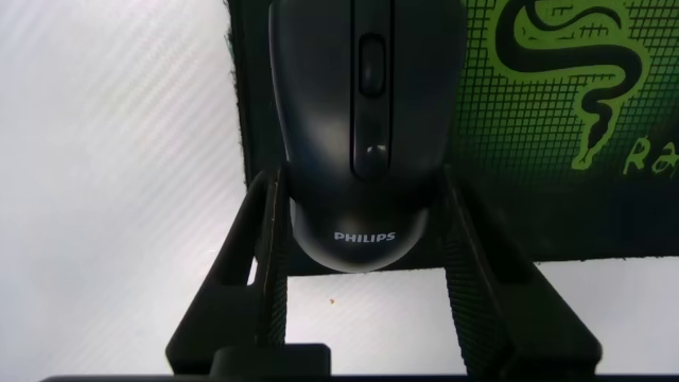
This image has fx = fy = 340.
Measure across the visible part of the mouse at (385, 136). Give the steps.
True size ≈ 5.1 cm
Endpoints: (282, 136), (448, 136)
Apparent size = 448 - 282 = 166 px
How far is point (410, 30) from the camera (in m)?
0.093
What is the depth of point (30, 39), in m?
0.127
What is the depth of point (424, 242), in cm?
17.6
